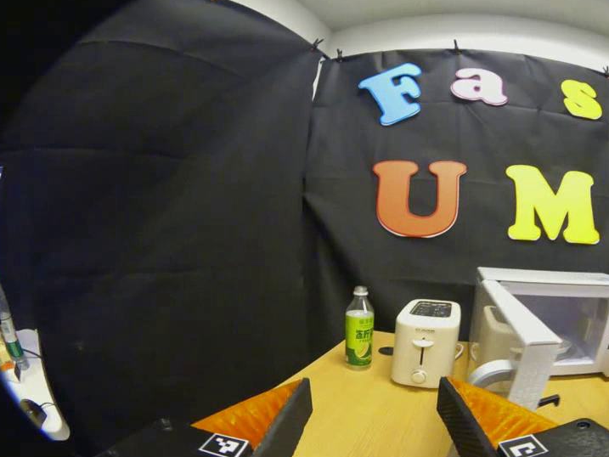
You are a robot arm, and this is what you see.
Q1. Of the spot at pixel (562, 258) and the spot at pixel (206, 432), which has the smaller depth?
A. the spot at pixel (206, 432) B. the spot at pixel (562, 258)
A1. A

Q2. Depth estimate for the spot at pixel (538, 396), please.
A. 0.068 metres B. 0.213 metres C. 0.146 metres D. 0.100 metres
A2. D

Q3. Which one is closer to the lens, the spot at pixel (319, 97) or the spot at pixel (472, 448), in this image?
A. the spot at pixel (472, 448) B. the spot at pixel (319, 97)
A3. A

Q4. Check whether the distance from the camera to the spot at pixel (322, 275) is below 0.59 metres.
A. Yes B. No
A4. B

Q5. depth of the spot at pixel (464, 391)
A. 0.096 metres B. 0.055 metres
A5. A

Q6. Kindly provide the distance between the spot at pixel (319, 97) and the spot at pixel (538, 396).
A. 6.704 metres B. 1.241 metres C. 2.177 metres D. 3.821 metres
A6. B

